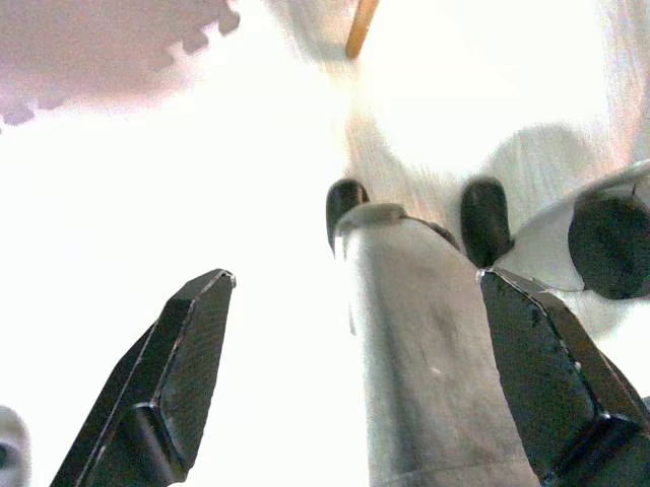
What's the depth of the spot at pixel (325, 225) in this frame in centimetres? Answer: 63.0 cm.
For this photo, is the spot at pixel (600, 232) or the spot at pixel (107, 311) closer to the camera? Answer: The spot at pixel (600, 232).
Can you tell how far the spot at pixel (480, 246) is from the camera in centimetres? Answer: 57.8 cm.
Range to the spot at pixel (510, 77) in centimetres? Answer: 62.6 cm.
